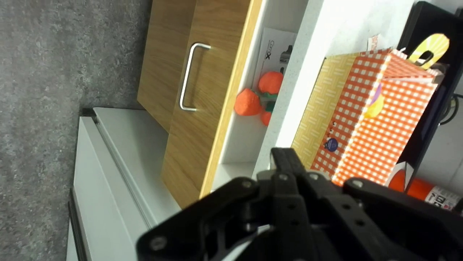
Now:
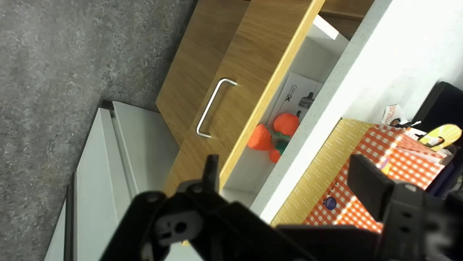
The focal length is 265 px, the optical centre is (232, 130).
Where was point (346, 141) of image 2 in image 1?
[335, 79]
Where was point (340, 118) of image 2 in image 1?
[324, 58]
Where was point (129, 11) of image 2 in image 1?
[86, 10]
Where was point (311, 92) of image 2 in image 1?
[290, 45]
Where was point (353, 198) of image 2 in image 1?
[354, 132]
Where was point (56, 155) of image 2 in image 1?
[49, 176]
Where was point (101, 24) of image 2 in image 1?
[60, 29]
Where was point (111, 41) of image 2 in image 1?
[76, 45]
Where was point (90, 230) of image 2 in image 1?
[99, 237]
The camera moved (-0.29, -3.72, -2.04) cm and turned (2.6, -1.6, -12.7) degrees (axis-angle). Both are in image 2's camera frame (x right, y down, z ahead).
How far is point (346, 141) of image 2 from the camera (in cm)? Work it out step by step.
Match in image 1: (335, 79)
Lens distortion: small
With the camera's turn undone = (335, 79) rotated by (-2.6, 1.6, 12.7) degrees = (350, 116)
Shift in y = 116 - 141 = -25 px
Pixels from centre = 116 - 130 = -14 px
Depth = (focal length · move down - pixels from centre · move ahead) / shift = (265 · (-3.72) - (-14) · (-2.04)) / (-25) = (-985.8 - 28.56) / (-25) = -1014.36 / (-25) = 40.6 cm
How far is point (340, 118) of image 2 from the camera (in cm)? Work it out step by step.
Match in image 1: (324, 58)
Lens distortion: small
With the camera's turn undone = (324, 58) rotated by (-2.6, 1.6, 12.7) degrees = (344, 93)
Shift in y = 93 - 118 = -25 px
Pixels from centre = 93 - 130 = -37 px
Depth = (focal length · move down - pixels from centre · move ahead) / shift = (265 · (-3.72) - (-37) · (-2.04)) / (-25) = (-985.8 - 75.48) / (-25) = -1061.28 / (-25) = 42.5 cm
